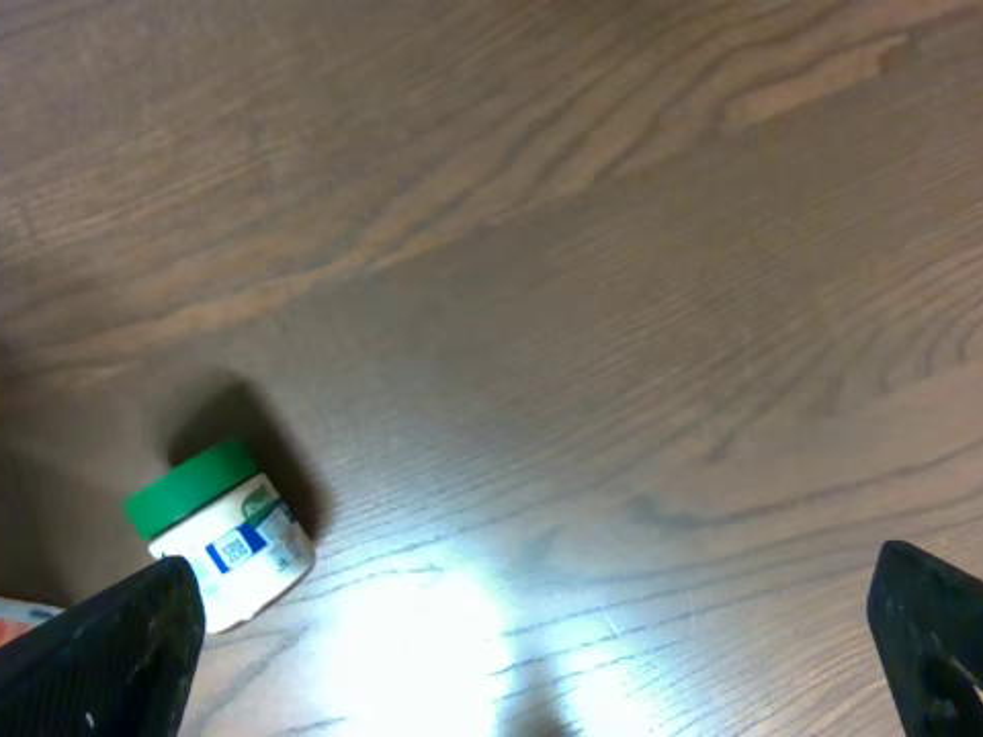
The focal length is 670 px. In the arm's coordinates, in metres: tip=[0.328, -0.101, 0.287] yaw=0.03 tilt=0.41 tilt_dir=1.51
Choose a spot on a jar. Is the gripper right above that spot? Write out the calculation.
Jar: at (211, 518)
Spot straight below the gripper: (505, 414)
Offset right in the image ≈ -0.143 m
Offset up in the image ≈ -0.045 m
Image right, in the arm's axes = (cos(yaw), sin(yaw)) = (cos(0.03), sin(0.03)) = (1.000, 0.030)
Image up, in the arm's axes = (-sin(yaw), cos(yaw)) = (-0.030, 1.000)
Move = offset right × image right + offset up × image up = -0.143 × (1.000, 0.030) + (-0.045) × (-0.030, 1.000) = (-0.142, -0.049) m
Goal = tip + move = (0.328, -0.101) + (-0.142, -0.049) = (0.186, -0.150) m
Length of the move = √((-0.142)² + (-0.049)²) = 0.150 m
Lined up (within 0.02 m)? 0.150 ≥ 0.02, so no
